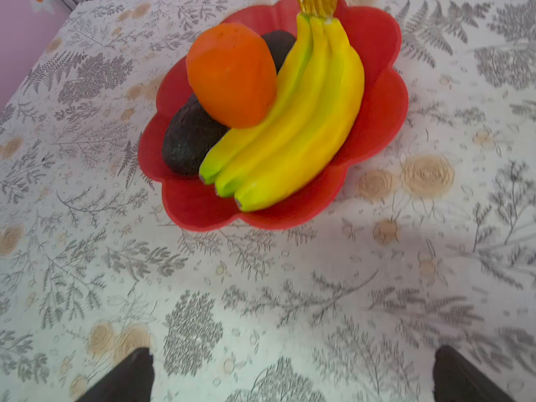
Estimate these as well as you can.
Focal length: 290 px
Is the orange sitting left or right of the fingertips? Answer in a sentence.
The side of the gripper that the orange is on is the left.
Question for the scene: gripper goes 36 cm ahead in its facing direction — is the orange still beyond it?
no
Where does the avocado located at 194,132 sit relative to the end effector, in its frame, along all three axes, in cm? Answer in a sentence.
Your fingertips get to the avocado located at 194,132 if you move the hand 8.6 cm to the left, 2.1 cm up and 19.5 cm forward.
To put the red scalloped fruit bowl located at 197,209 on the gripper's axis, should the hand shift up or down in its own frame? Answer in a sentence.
For pointing at the red scalloped fruit bowl located at 197,209, the required vertical shift in gripper coordinates is down.
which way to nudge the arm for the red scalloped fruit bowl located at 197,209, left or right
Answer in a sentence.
To bring the tool in line with the red scalloped fruit bowl, nudge it left.
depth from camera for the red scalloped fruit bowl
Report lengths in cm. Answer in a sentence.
Seen from the camera, the red scalloped fruit bowl lies at a depth of 23.5 cm.
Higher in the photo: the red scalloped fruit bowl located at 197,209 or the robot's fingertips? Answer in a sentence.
The red scalloped fruit bowl located at 197,209 is higher in the photo.
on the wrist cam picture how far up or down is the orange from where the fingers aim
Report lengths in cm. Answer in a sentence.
Aligning the fingers with the orange, as seen in the wrist camera, takes a vertical move of 7.2 cm up.
